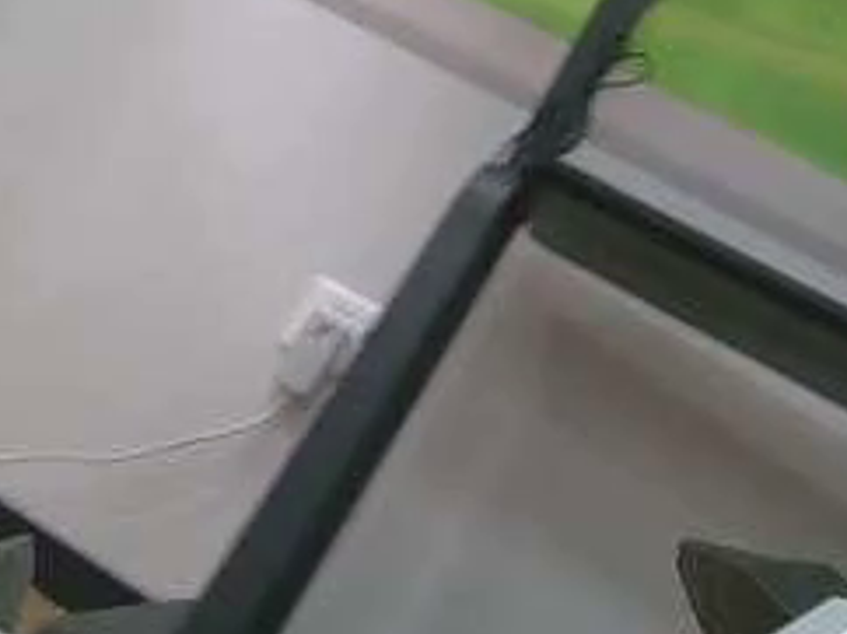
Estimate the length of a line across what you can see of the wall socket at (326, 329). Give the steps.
True span ≈ 12.5 cm
Opposite edges: (288, 393), (349, 291)
Span in pixels = √((349 - 288)² + (393 - 291)²) = 119 px
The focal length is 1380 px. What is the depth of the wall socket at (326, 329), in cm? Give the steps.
Distance from the camera = focal length · true span / span in pixels = 1380 · 12.5 / 119 = 145.0 cm
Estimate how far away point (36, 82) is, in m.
1.52
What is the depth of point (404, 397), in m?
1.26
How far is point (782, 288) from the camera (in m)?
1.04
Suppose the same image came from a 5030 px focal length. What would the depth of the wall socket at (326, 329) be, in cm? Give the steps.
Distance from the camera = focal length · true span / span in pixels = 5030 · 12.5 / 119 = 528.4 cm
